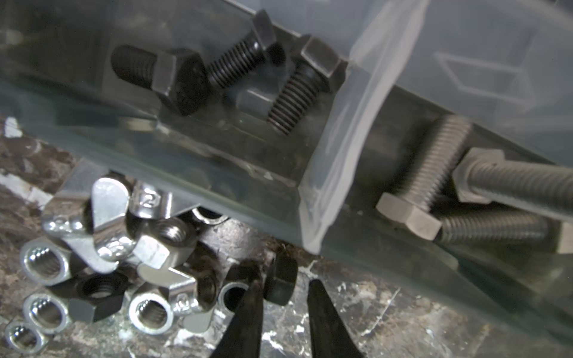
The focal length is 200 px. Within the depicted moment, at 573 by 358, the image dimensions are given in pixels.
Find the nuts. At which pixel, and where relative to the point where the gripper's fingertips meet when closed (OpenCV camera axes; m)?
(108, 248), offset (-0.081, -0.020, -0.001)

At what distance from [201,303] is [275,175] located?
6.9 centimetres

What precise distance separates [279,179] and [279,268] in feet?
0.131

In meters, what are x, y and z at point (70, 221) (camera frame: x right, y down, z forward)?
(-0.097, 0.018, 0.091)

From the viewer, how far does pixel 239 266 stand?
4.41 inches

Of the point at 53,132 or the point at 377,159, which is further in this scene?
the point at 377,159

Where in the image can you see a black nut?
(280, 279)

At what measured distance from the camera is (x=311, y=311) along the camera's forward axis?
0.087 metres

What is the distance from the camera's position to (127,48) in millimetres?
81

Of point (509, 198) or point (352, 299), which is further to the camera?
point (352, 299)

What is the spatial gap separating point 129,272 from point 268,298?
0.083 meters

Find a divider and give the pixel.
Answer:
(335, 155)

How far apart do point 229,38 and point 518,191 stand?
129mm

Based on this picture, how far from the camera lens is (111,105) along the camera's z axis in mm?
97

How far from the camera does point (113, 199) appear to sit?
0.299 feet

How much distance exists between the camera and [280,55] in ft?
0.265

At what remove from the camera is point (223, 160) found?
10.1cm

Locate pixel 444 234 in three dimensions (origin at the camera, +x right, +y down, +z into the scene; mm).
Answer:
(72, 24, 92)

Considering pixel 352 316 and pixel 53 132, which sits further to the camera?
pixel 352 316

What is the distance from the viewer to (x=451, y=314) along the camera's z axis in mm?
120
